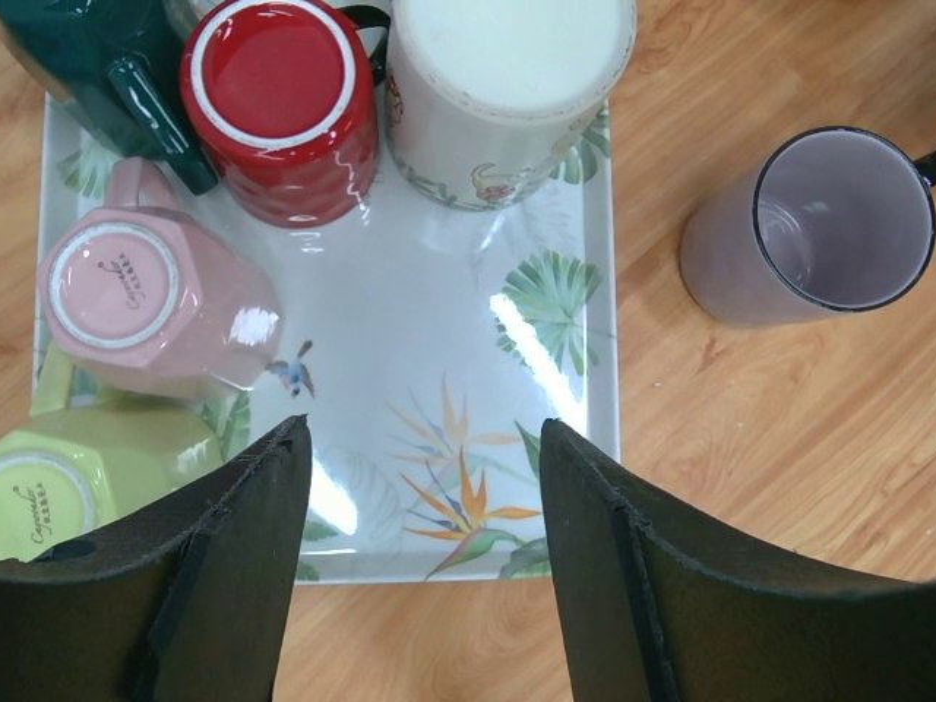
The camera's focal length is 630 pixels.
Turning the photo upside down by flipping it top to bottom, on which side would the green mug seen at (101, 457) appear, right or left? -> left
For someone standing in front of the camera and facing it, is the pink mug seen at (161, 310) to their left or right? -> right
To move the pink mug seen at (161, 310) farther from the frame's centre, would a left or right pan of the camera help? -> right
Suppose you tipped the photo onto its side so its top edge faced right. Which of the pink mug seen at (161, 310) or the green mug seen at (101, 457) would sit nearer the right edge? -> the pink mug
